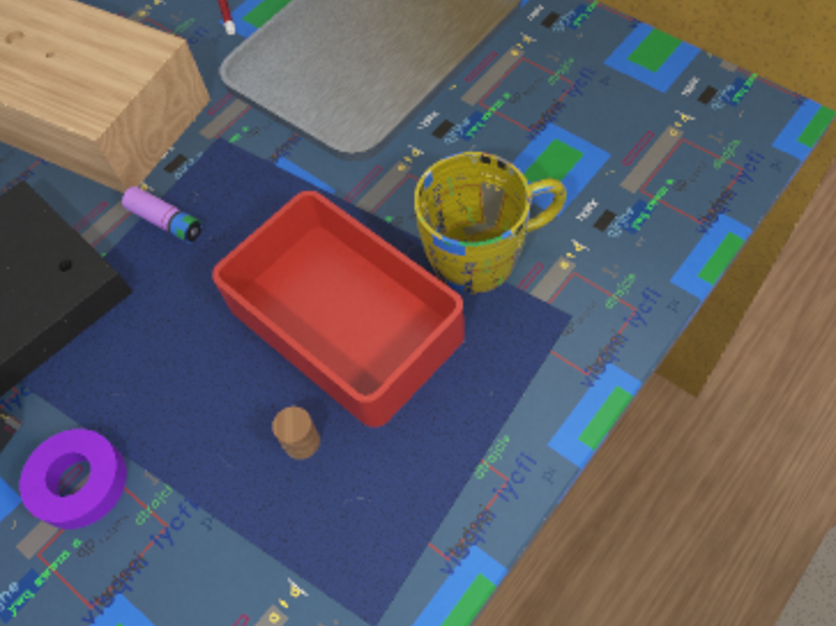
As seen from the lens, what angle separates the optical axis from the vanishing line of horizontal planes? 61 deg.
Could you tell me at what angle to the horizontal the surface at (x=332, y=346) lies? 0 deg.
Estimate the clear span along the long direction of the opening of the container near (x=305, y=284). 15.9 cm.
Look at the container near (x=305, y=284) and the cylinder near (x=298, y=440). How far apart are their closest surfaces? 2.6 cm.
